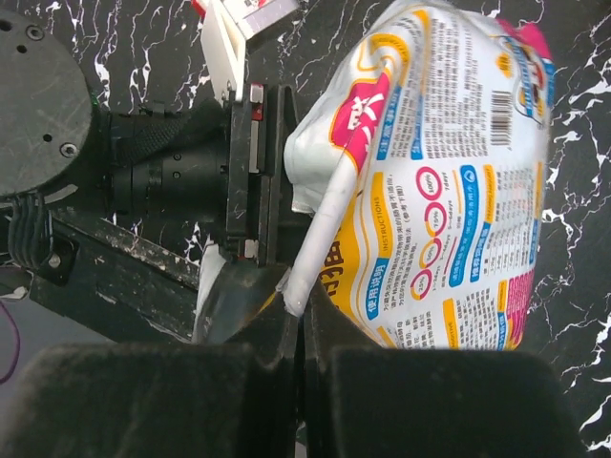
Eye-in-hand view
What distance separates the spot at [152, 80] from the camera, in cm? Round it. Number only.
44
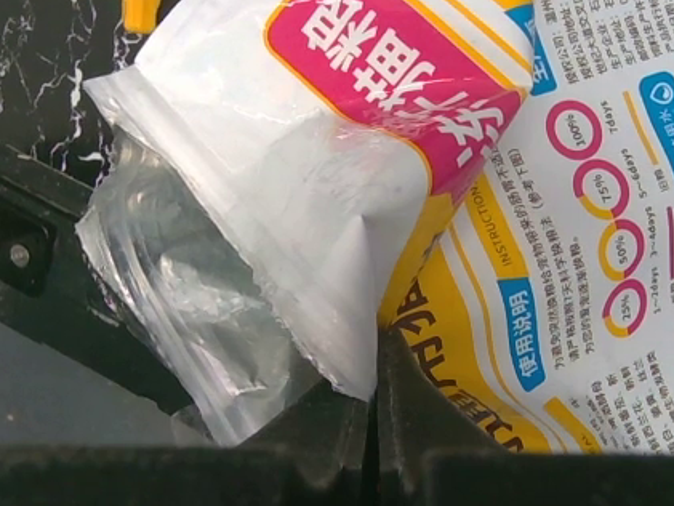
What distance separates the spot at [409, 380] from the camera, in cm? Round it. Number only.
11
